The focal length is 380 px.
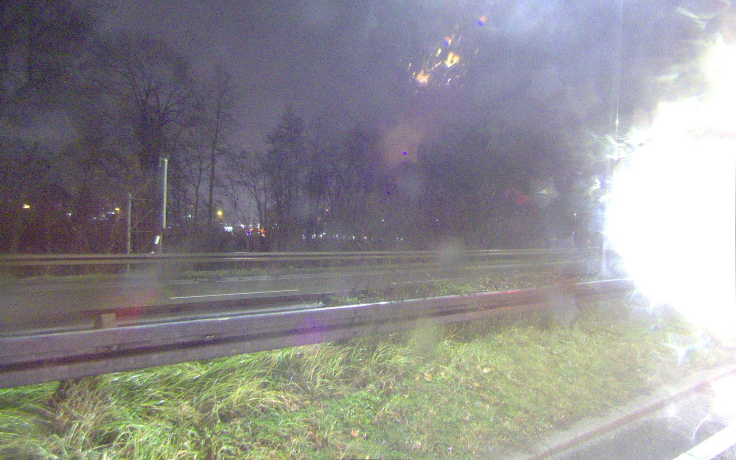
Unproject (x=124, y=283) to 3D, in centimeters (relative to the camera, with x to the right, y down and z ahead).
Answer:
(-701, 138, 1073)

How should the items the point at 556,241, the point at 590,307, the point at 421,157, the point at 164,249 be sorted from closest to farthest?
the point at 590,307 → the point at 164,249 → the point at 556,241 → the point at 421,157

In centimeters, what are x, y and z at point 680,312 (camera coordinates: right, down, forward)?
(507, 125, 618)

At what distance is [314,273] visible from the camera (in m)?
14.1

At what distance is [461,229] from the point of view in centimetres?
2432

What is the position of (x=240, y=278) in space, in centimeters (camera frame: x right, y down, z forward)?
(-442, 148, 1279)

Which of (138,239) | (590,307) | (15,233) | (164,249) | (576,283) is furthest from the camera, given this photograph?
(15,233)

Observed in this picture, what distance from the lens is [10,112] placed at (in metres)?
16.3

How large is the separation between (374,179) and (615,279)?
46519 millimetres

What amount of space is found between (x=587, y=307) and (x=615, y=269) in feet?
5.23

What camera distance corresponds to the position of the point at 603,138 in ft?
20.2

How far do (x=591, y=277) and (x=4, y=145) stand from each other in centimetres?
2232

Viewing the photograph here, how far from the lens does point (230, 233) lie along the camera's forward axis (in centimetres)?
1672

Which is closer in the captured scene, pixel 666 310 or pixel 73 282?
pixel 666 310

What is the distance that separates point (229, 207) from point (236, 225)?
88cm

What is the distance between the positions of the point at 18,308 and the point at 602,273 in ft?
33.1

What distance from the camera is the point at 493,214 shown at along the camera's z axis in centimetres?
2615

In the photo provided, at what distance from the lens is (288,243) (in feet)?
59.4

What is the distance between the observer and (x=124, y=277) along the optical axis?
36.4 ft

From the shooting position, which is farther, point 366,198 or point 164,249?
point 366,198

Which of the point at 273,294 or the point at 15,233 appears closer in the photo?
the point at 273,294

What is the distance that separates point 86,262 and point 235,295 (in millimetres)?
8156

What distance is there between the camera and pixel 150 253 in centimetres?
1182
